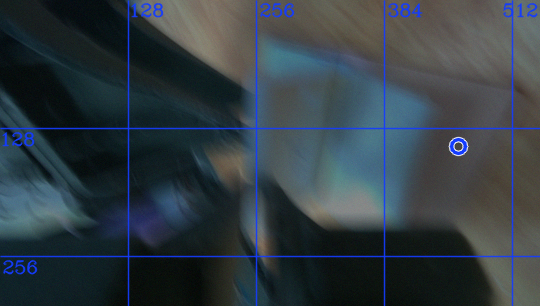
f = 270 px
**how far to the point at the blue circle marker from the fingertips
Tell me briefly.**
approx 9.6 centimetres

